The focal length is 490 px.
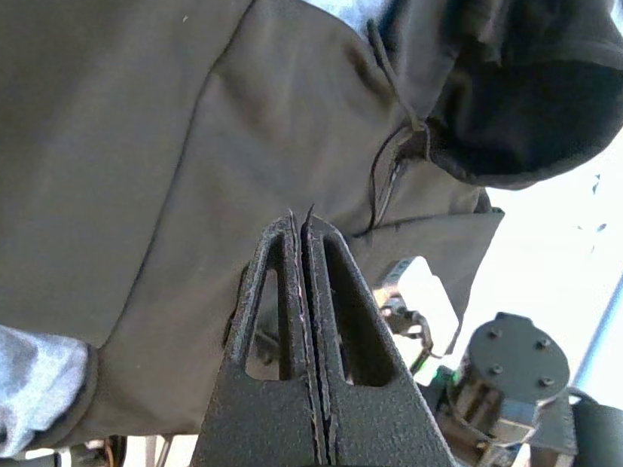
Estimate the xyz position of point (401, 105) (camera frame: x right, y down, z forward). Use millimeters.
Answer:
(70, -102, 401)

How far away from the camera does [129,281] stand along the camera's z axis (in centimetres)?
26.1

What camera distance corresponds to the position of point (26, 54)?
7.82 inches

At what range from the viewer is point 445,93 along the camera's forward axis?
46.4 cm

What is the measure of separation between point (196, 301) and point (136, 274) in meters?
0.055

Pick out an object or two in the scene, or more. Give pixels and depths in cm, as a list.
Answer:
- garment (73, 158): 21.8 cm

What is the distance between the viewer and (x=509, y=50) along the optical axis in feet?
1.496

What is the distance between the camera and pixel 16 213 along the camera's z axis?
0.686 feet

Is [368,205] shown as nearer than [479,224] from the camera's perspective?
Yes

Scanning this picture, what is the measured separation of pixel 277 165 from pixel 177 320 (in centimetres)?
12.1

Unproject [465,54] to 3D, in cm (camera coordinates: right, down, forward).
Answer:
(13.3, -15.8, 45.2)

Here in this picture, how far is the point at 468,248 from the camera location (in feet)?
2.130

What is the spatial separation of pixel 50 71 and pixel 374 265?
13.56 inches

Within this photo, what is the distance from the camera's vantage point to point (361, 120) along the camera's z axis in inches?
14.92

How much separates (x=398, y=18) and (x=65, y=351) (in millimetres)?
322

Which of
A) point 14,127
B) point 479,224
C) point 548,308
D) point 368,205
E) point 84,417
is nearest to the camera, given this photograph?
point 14,127

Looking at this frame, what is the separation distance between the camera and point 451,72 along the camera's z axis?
17.88 inches

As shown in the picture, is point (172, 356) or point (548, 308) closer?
point (172, 356)
